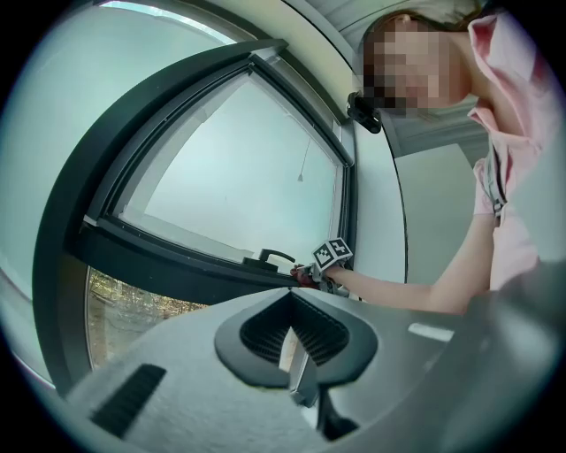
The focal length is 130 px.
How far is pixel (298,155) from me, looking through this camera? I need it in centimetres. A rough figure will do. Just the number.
60
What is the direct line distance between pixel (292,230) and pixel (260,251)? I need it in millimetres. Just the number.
167
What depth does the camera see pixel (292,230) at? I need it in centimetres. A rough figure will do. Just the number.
53
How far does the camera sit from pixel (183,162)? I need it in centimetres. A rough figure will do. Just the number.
29
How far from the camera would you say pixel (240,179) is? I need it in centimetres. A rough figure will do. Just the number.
40
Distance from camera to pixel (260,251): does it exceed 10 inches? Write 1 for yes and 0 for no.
1
